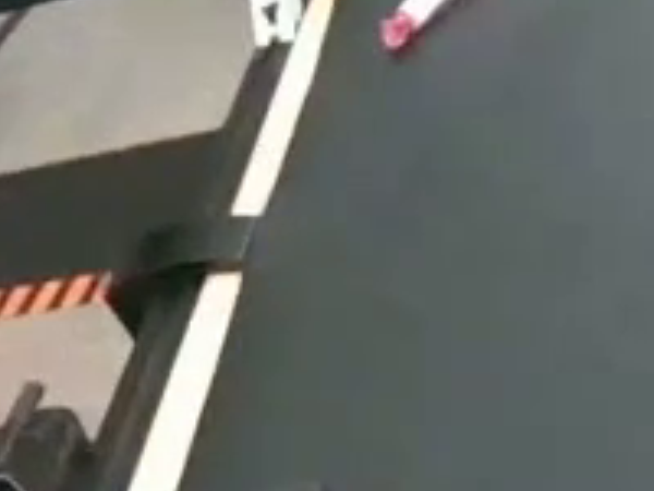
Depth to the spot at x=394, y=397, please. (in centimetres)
The spot at x=394, y=397 sits about 31.4 centimetres away.

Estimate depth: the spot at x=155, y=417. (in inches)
Close to 13.6 inches.

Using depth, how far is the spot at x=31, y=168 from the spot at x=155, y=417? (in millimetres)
Straight line: 2147 millimetres.

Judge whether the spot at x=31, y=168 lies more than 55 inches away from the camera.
yes

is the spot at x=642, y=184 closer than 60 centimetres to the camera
yes

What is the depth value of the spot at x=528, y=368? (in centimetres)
It's about 30.2 centimetres away.

